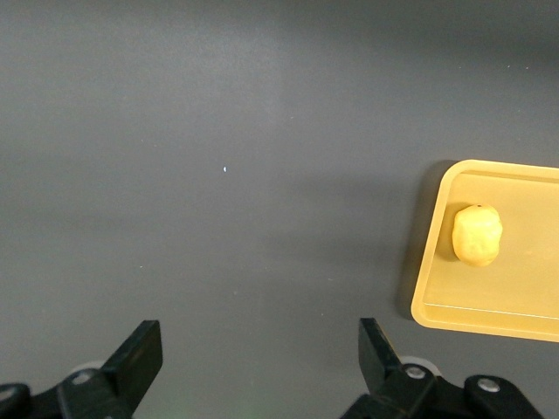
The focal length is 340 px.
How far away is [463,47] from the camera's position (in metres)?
0.433

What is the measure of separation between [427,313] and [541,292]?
0.591ft

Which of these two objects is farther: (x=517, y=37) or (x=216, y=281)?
(x=216, y=281)

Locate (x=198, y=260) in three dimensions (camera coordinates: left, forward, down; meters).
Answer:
(0.134, 0.544, 0.076)

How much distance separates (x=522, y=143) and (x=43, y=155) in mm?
694

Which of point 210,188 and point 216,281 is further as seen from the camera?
point 216,281

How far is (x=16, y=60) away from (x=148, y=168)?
0.742ft

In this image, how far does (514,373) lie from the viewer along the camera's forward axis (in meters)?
0.573

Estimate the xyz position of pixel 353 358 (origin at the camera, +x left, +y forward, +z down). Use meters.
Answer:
(-0.123, 0.582, 0.251)

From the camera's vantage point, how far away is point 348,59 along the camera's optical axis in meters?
0.445

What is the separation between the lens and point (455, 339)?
0.560m

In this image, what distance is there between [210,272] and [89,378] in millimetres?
450

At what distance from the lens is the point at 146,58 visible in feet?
1.501

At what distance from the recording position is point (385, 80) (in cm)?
45.0

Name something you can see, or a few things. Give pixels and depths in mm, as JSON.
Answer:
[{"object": "potato", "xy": [476, 236], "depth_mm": 453}, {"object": "tray", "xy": [424, 288], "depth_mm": 507}]

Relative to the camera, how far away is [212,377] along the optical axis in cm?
61.0

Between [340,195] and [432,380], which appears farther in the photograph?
[340,195]

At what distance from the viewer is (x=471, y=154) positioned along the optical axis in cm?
47.1
